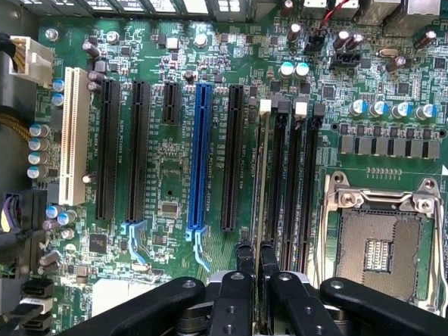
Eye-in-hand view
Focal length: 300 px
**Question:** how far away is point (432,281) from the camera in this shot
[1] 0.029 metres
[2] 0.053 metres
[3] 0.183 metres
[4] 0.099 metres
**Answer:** 3

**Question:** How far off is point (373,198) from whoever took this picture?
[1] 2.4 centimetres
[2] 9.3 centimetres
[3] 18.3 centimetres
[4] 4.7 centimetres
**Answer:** 3

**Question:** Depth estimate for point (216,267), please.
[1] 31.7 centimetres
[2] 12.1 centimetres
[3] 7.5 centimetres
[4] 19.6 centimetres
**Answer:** 4

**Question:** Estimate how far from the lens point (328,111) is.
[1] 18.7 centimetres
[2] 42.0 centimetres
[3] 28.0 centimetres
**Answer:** 1

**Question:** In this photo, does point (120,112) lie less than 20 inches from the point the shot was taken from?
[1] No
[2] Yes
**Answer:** 2

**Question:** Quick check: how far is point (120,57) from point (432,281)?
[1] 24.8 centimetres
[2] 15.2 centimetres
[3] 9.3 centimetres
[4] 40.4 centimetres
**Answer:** 1

